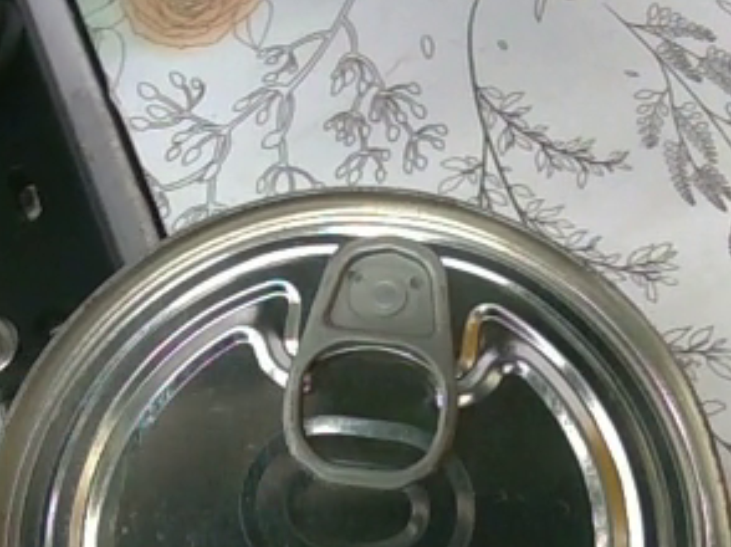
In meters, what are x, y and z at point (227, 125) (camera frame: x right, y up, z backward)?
(-0.036, 0.038, -0.258)

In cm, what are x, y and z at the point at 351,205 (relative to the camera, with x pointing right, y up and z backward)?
(-0.2, 0.8, -12.2)

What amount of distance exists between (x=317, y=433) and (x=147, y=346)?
23mm

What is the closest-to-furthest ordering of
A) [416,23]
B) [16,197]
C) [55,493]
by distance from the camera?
[55,493] → [16,197] → [416,23]

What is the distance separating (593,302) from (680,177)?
0.460 feet

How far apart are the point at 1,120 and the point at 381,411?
17.5cm

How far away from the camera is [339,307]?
0.119 m

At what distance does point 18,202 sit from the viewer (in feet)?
0.799

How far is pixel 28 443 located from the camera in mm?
110

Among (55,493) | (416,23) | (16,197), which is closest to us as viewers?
(55,493)

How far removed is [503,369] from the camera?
117mm

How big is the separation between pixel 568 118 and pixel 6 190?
0.142 m

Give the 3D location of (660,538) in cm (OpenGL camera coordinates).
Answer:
(3.3, -3.0, -10.7)

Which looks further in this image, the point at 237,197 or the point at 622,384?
the point at 237,197

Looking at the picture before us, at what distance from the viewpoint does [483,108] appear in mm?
255

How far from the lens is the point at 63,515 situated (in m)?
0.108

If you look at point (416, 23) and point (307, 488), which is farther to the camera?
point (416, 23)

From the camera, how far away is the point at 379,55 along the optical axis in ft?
0.864

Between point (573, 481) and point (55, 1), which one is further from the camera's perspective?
point (55, 1)

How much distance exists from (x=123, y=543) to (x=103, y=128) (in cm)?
17.3

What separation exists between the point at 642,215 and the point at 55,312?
0.143 meters

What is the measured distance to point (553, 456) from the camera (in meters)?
0.112

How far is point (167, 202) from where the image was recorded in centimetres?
25.1
